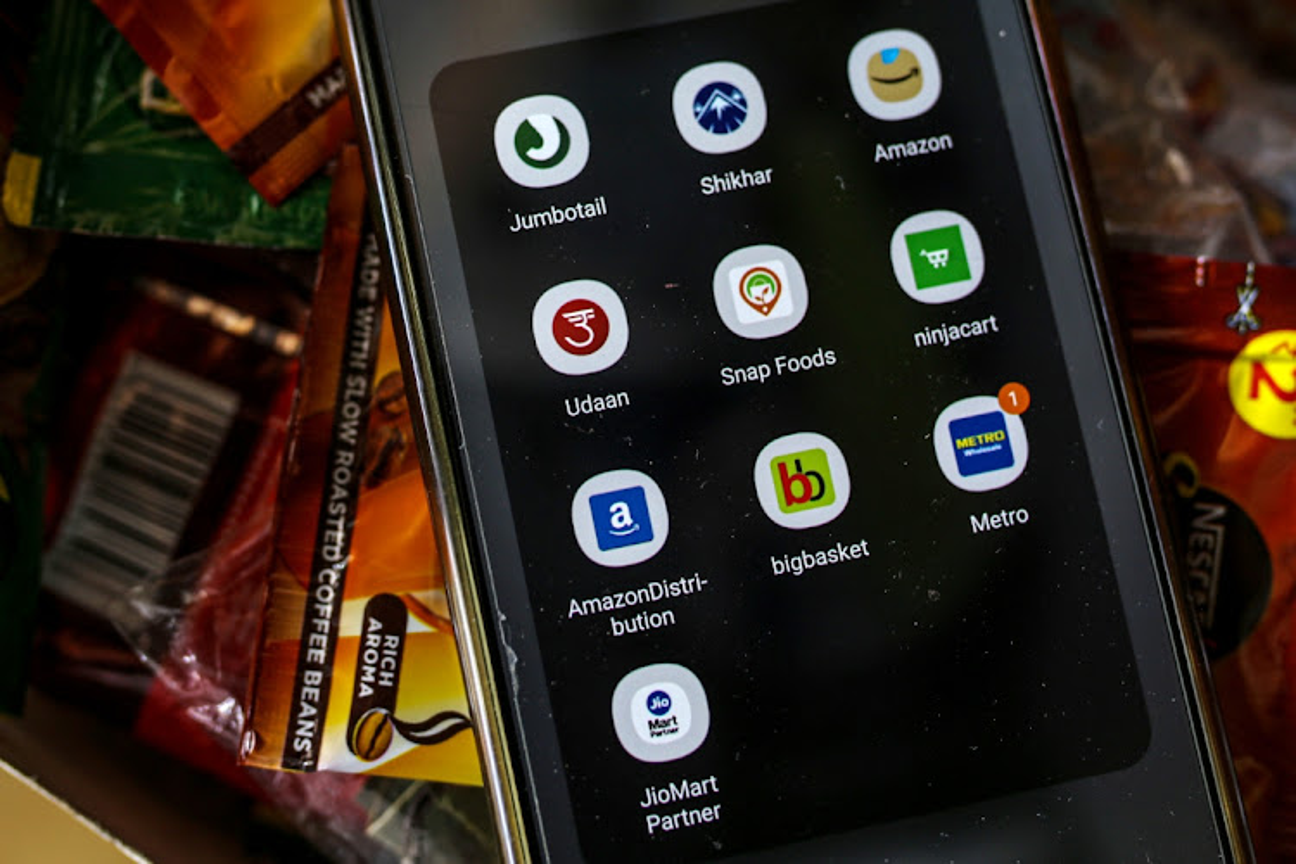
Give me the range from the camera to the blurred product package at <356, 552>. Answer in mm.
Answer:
205
